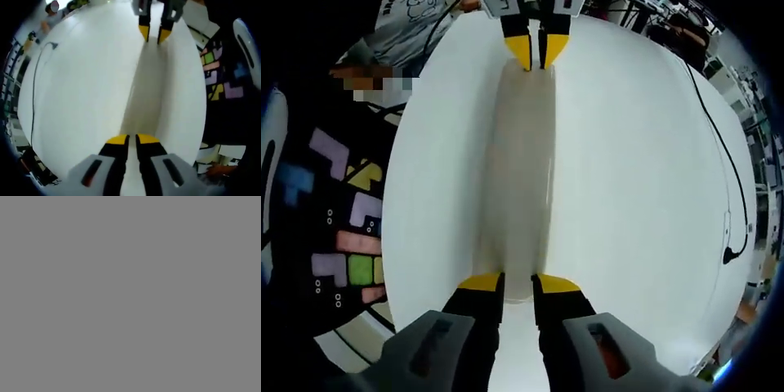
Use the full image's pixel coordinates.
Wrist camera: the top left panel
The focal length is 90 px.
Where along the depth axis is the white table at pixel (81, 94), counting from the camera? 6.4 in
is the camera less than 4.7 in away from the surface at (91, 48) No
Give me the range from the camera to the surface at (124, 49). 7.3 in
